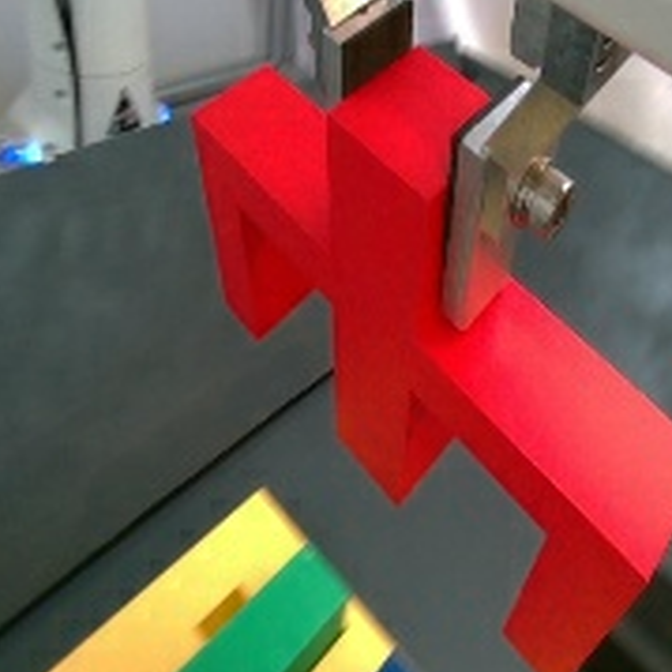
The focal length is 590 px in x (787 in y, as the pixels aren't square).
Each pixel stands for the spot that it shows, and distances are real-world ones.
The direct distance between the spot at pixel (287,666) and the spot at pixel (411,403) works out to 20.1 centimeters.
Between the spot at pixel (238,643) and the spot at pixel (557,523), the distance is 23.5 centimeters.
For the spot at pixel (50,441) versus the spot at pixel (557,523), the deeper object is the spot at pixel (50,441).
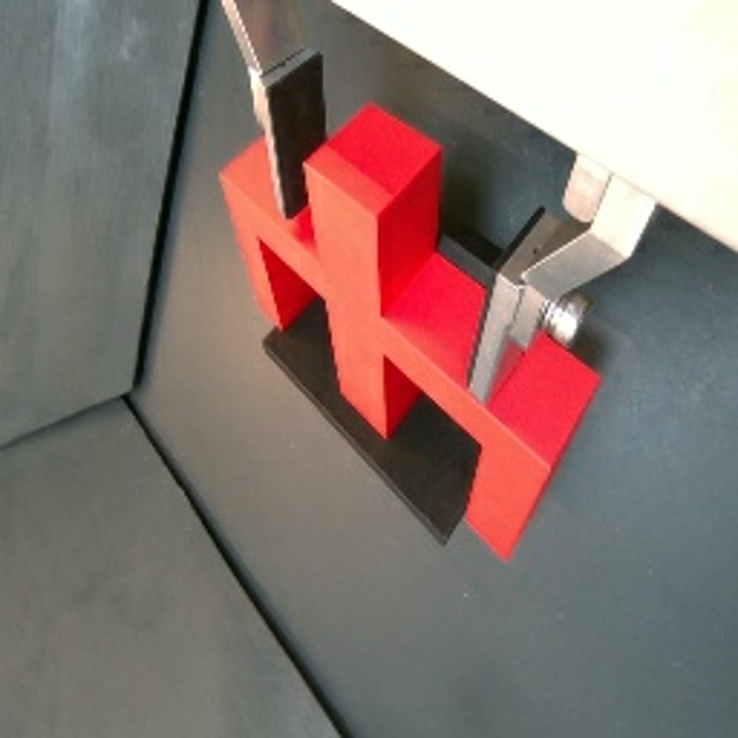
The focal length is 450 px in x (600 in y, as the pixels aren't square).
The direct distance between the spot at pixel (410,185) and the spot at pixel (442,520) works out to 10.7 centimeters.
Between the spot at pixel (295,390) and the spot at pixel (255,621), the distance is 12.7 centimeters.
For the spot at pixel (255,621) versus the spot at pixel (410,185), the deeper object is the spot at pixel (255,621).
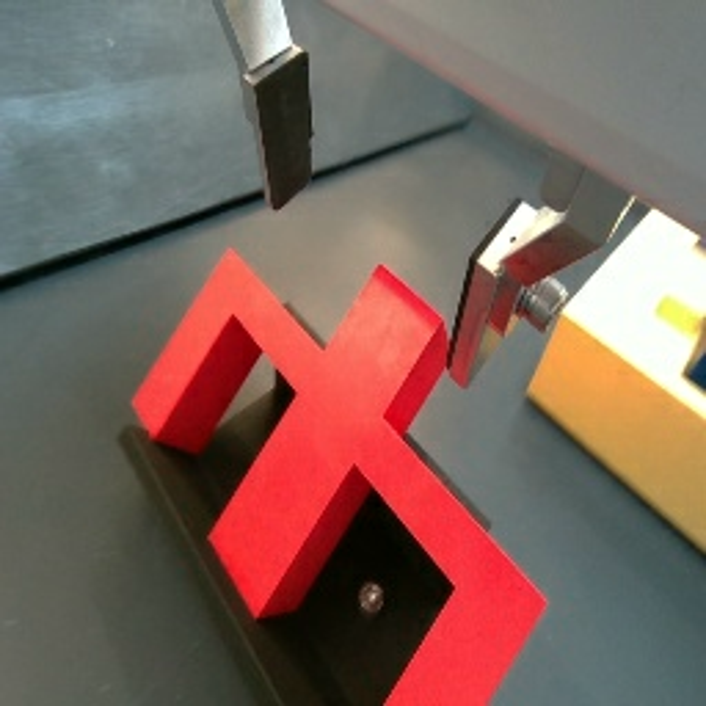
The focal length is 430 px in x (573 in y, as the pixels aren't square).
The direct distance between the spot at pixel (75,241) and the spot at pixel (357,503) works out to 22.9 centimeters.
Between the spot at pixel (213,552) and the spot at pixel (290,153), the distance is 11.3 centimeters.
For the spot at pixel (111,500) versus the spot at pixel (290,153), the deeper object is the spot at pixel (111,500).
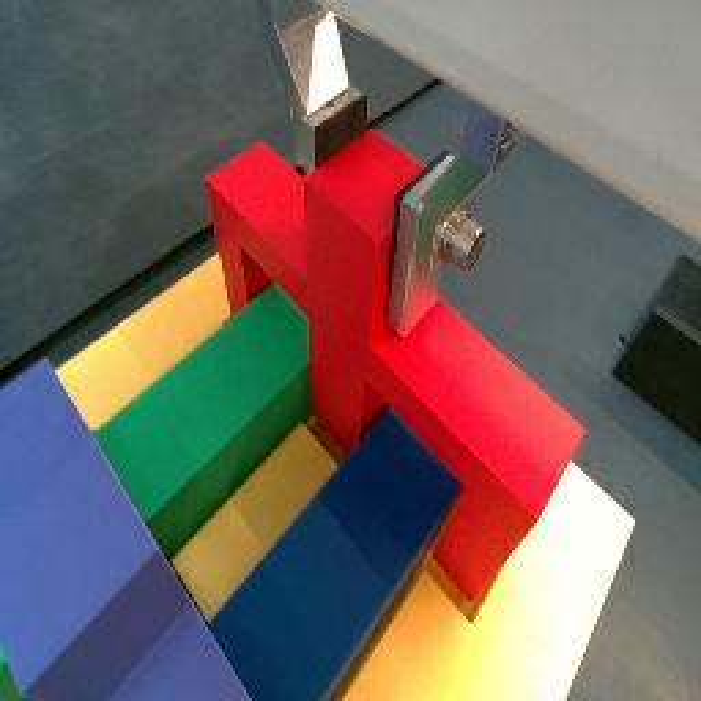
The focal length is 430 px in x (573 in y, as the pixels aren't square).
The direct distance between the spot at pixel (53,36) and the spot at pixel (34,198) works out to 7.9 centimeters.
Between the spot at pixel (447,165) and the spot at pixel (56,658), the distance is 12.1 centimeters.
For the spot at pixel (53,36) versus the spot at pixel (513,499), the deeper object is the spot at pixel (53,36).
